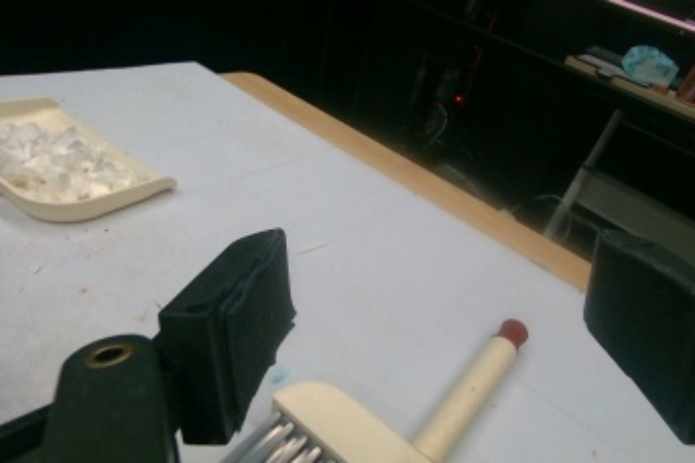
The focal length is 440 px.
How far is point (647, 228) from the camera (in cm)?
155.3
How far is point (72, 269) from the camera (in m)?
0.291
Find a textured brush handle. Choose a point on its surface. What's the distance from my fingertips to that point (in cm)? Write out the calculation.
Where the fingertips would meet: pixel (438, 269), depth ≈ 11.2 cm
Textured brush handle: pixel (435, 441), depth ≈ 24.7 cm
Forward = object depth - fingertip depth = 24.7 - 11.2 = 13.5 cm
Right of the fingertips ≈ 0.9 cm
Down from the fingertips ≈ 10.5 cm
Straight-line distance = √(forward² + right² + down²) = √(13.5² + 0.9² + 10.5²) = 17.1 cm
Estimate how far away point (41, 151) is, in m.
0.338
